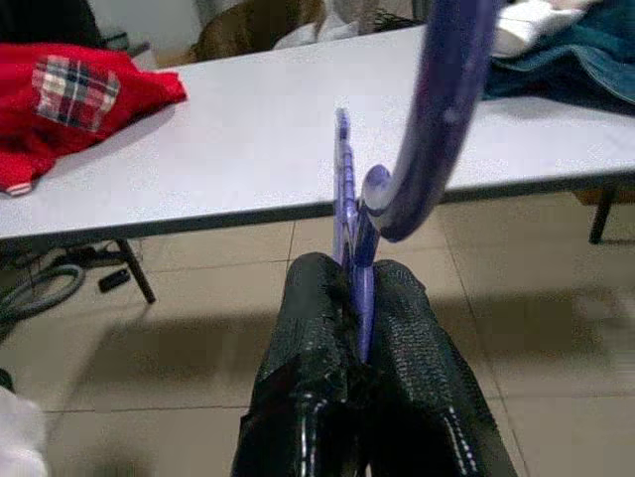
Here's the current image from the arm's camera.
farther one between the spot at 127,100 and the spot at 384,330 = spot at 127,100
the spot at 609,159 distance to camera (centimeters) = 28
depth reading for the spot at 280,145 (centimeters) = 43
the spot at 497,186 or the spot at 535,401 farther away = spot at 535,401
the spot at 606,116 observed depth (centimeters) = 33
